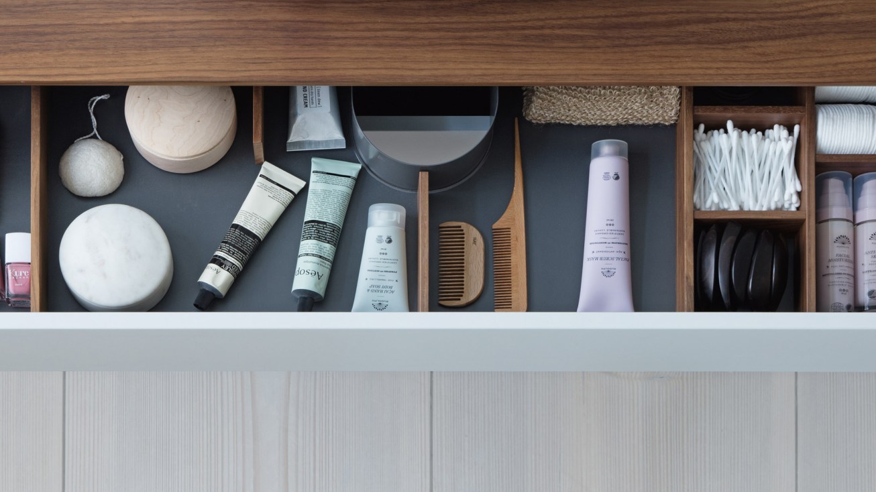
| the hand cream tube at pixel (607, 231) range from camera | 130 centimetres |
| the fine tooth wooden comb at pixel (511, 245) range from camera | 134 centimetres |
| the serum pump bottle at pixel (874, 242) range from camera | 129 centimetres |
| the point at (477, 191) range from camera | 136 centimetres |
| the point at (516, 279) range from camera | 133 centimetres |
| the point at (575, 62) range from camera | 116 centimetres |
